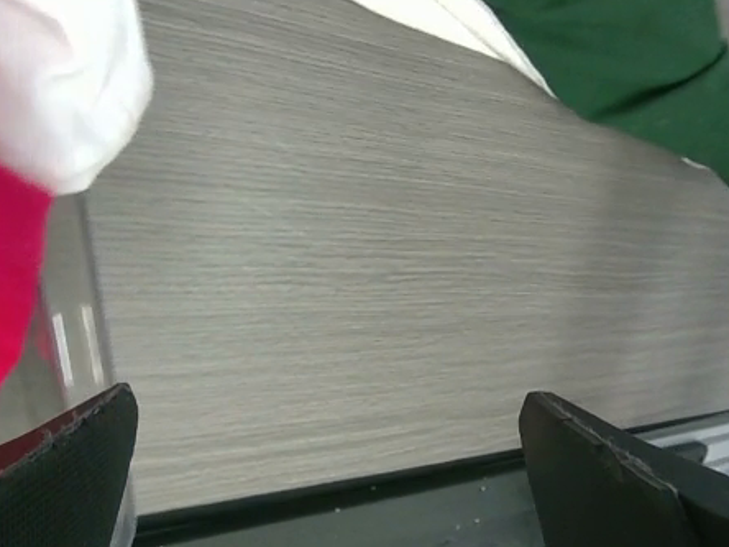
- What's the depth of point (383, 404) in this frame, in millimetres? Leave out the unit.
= 375
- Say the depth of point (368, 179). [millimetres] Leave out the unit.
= 326
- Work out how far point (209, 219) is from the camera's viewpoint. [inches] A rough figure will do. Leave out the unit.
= 11
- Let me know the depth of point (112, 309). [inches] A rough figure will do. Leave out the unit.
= 11
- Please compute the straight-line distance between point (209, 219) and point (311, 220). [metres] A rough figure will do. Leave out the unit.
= 0.05
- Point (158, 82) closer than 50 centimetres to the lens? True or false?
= true
